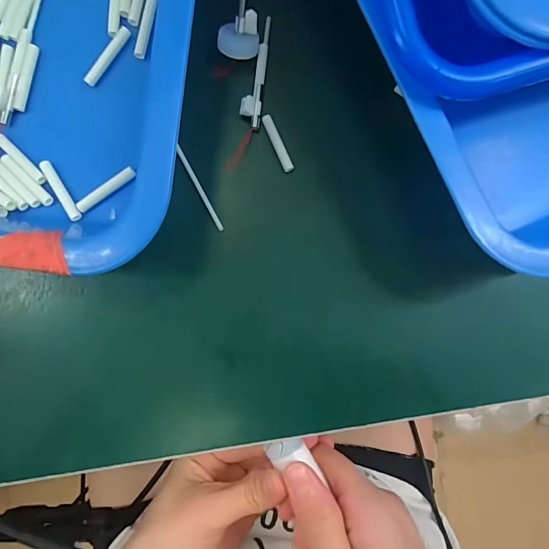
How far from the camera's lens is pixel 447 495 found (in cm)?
89.2

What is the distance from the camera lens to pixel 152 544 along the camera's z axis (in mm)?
206

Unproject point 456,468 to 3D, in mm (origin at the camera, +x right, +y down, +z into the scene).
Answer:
(414, 440, 898)

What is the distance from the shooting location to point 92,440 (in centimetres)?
20.1

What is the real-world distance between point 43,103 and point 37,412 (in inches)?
6.15

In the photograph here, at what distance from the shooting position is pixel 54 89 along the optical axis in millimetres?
180

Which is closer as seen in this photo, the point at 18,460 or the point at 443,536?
the point at 18,460

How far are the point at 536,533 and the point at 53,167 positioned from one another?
4.089 feet

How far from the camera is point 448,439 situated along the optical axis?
2.960 ft

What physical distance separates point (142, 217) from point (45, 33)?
0.111 metres

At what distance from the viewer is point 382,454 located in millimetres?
404

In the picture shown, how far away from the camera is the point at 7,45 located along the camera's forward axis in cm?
17.7

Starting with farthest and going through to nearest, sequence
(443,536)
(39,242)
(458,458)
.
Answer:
(458,458) → (443,536) → (39,242)

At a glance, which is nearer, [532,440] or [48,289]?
[48,289]

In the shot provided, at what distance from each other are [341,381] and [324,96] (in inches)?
5.85

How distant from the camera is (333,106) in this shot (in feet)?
0.663

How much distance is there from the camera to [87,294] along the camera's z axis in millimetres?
203

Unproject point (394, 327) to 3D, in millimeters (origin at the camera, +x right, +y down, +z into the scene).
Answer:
(64, 28, 208)

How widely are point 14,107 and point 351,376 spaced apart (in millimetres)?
210

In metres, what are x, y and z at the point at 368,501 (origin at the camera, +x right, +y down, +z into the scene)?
(0.046, 0.111, 0.191)

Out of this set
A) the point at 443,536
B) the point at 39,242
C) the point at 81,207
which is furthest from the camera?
the point at 443,536

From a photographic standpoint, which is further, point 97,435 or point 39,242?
point 97,435

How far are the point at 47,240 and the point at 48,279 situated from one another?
57 millimetres
